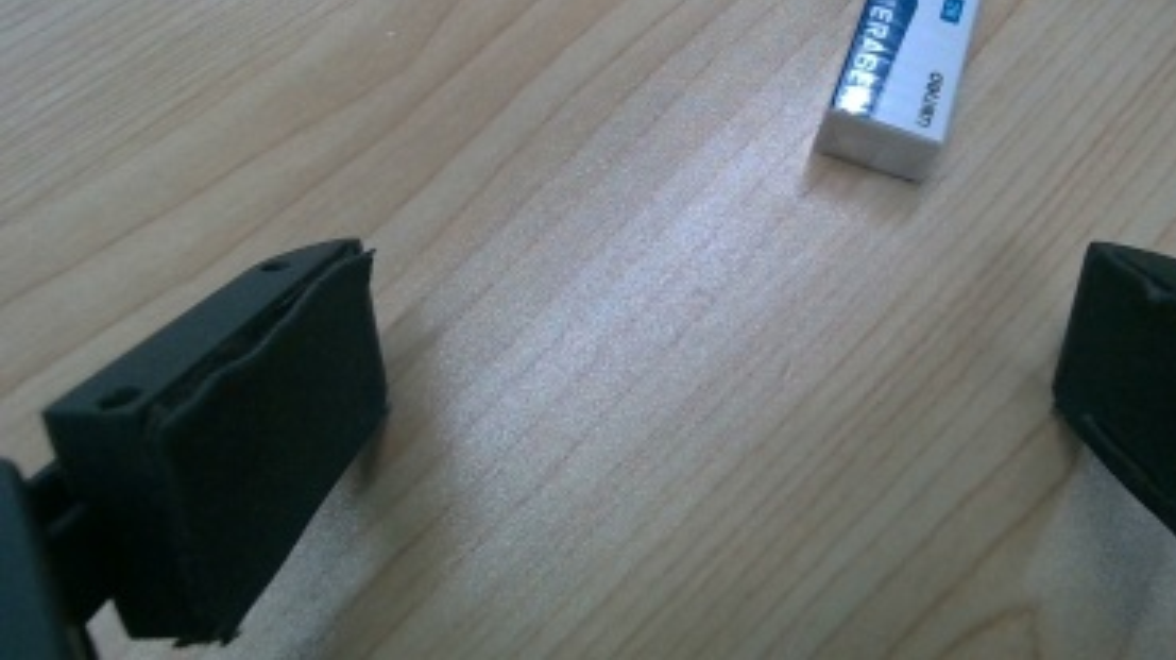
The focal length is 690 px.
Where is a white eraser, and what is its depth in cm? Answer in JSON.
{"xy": [906, 46], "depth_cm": 10.5}
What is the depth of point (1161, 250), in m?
0.106
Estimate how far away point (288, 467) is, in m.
0.069
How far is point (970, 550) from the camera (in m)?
0.089
